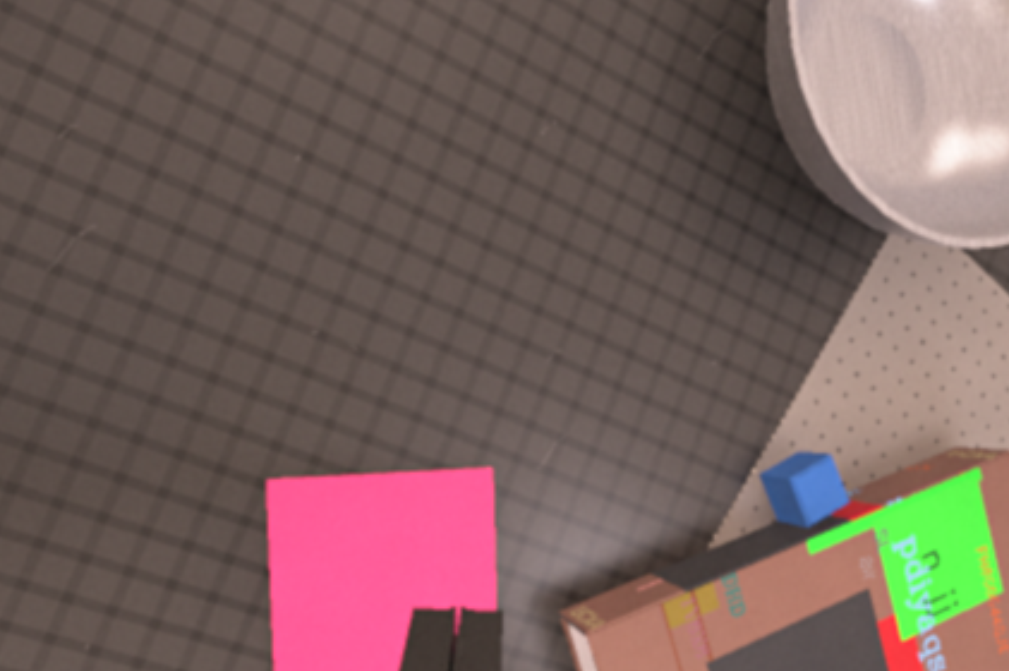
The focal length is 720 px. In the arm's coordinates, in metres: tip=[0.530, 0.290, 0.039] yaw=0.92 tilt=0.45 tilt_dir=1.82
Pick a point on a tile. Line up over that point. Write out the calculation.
Tile: pixel (370, 573)
Where the gripper would land: (394, 555)
Offset right in the image ≈ -0.009 m
Offset up in the image ≈ -0.007 m
Image right, in the arm's axes = (cos(yaw), sin(yaw)) = (cos(0.92), sin(0.92)) = (0.606, 0.796)
Image up, in the arm's axes = (-sin(yaw), cos(yaw)) = (-0.796, 0.606)
Move = offset right × image right + offset up × image up = -0.009 × (0.606, 0.796) + (-0.007) × (-0.796, 0.606) = (0.000, -0.011) m
Target = tip + move = (0.530, 0.290) + (0.000, -0.011) = (0.530, 0.279) m
Length of the move = √(0.000² + (-0.011)²) = 0.011 m
Lined up to begin with (within 0.02 m)? 0.011 < 0.02, so yes
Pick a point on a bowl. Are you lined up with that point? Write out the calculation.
Bowl: pixel (947, 94)
Where the gripper would land: (394, 555)
Offset right in the image ≈ 0.241 m
Offset up in the image ≈ 0.201 m
Image right, in the arm's axes = (cos(yaw), sin(yaw)) = (cos(0.92), sin(0.92)) = (0.606, 0.796)
Image up, in the arm's axes = (-sin(yaw), cos(yaw)) = (-0.796, 0.606)
Move = offset right × image right + offset up × image up = 0.241 × (0.606, 0.796) + 0.201 × (-0.796, 0.606) = (-0.014, 0.314) m
Target = tip + move = (0.530, 0.290) + (-0.014, 0.314) = (0.516, 0.604) m
Length of the move = √((-0.014)² + 0.314²) = 0.314 m
Lined up (within 0.02 m)? 0.314 ≥ 0.02, so no
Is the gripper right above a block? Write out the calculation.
Block: pixel (804, 487)
Where the gripper would land: (394, 555)
Offset right in the image ≈ 0.160 m
Offset up in the image ≈ 0.026 m
Image right, in the arm's axes = (cos(yaw), sin(yaw)) = (cos(0.92), sin(0.92)) = (0.606, 0.796)
Image up, in the arm's axes = (-sin(yaw), cos(yaw)) = (-0.796, 0.606)
Move = offset right × image right + offset up × image up = 0.160 × (0.606, 0.796) + 0.026 × (-0.796, 0.606) = (0.076, 0.143) m
Target = tip + move = (0.530, 0.290) + (0.076, 0.143) = (0.606, 0.433) m
Length of the move = √(0.076² + 0.143²) = 0.162 m
Lined up (within 0.02 m)? 0.162 ≥ 0.02, so no
